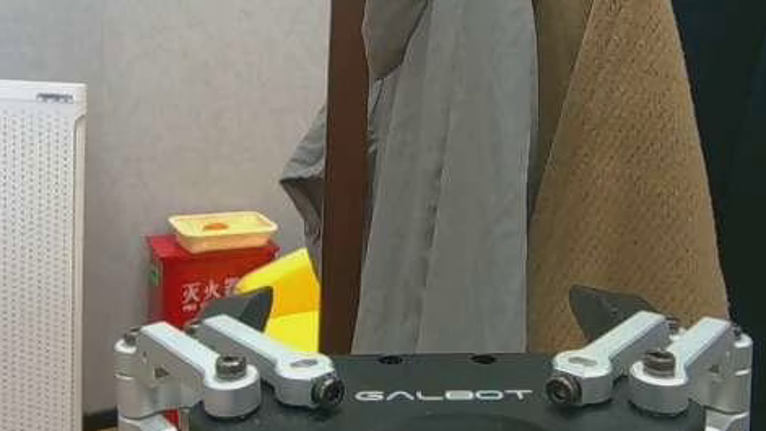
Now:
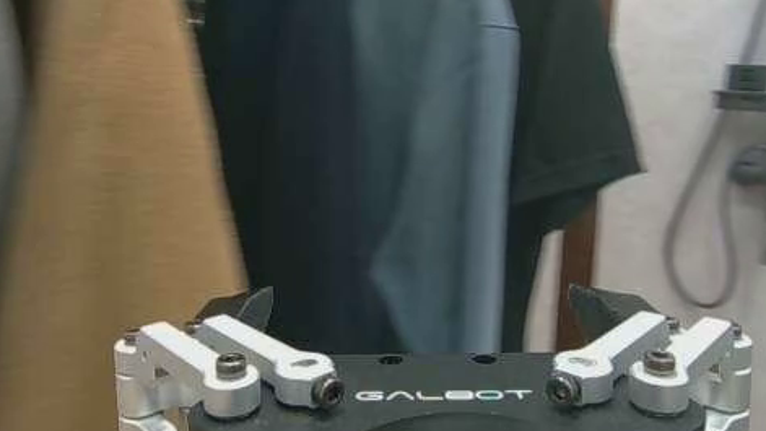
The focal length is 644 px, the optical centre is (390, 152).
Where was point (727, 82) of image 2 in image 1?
out of view
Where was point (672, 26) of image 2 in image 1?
out of view
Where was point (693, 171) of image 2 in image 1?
out of view
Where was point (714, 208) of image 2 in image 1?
out of view
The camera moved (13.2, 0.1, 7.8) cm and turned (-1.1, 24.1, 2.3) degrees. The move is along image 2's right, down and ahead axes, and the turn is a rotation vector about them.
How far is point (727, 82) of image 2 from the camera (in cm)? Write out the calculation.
In image 1: out of view, so can't triangulate
Depth by eye ≈ 140.6 cm
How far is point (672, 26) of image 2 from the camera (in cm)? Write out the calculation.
In image 1: out of view, so can't triangulate
Depth by eye ≈ 156.8 cm
